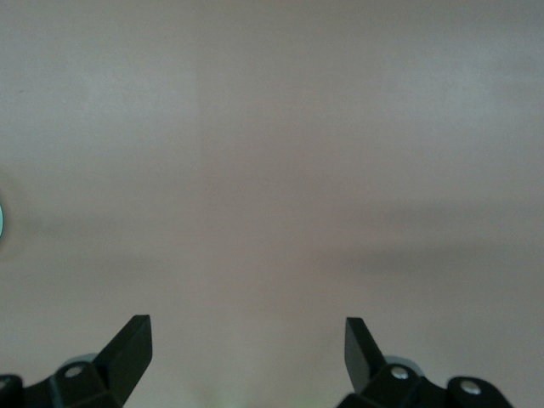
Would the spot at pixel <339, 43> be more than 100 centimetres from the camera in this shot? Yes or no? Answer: no
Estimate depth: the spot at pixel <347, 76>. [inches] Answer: 20.1 inches from the camera.
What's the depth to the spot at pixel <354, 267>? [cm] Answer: Roughly 56.8 centimetres.
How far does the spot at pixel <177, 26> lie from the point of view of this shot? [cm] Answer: The depth is 49.6 centimetres.
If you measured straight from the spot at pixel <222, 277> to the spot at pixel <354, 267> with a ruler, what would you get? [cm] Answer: Close to 22.9 centimetres.
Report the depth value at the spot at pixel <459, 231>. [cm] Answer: It's about 55.5 centimetres away.
